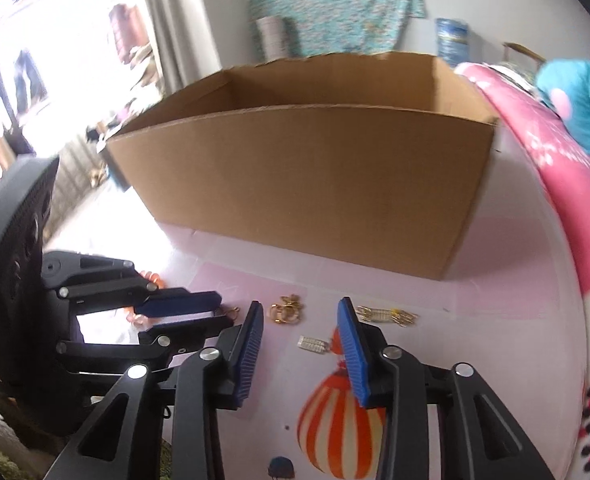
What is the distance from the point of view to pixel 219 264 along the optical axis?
193 millimetres

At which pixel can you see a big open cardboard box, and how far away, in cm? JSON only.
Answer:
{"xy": [301, 182], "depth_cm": 12.7}

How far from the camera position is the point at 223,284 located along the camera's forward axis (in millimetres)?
179

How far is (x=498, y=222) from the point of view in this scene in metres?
0.160

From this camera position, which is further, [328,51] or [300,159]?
[328,51]

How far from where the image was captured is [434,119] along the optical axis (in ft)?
0.240

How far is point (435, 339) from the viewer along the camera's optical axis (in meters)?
0.121

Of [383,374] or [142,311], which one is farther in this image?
[142,311]

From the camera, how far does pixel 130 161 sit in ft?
0.582

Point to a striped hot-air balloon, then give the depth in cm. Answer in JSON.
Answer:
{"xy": [338, 428], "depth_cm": 10.1}

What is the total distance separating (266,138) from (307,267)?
9.5 cm

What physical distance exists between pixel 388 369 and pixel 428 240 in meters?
0.079

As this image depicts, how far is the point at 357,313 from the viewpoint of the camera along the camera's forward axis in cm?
14.5

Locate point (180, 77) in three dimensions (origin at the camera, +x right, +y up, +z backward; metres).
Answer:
(-0.813, 1.159, -1.350)

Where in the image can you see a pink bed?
(584,206)

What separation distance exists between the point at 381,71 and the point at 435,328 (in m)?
0.268

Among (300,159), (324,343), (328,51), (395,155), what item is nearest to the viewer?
(395,155)

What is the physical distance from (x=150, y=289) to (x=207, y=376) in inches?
3.64

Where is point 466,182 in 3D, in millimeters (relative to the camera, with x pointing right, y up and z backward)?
(73, 25, -86)

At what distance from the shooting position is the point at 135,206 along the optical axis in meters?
0.294
